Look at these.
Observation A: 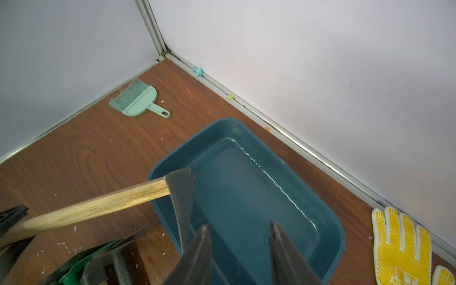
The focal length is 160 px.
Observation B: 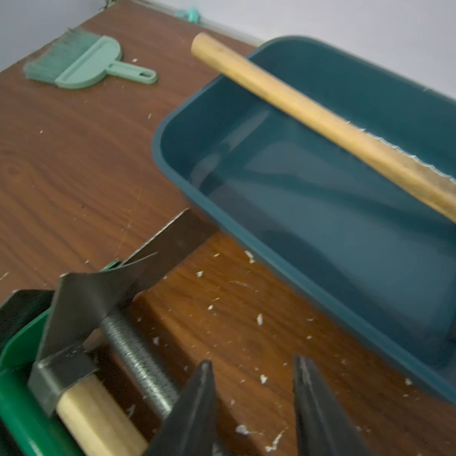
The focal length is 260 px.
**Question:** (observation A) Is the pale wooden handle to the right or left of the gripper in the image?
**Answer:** Left.

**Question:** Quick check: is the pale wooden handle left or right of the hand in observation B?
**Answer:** Right.

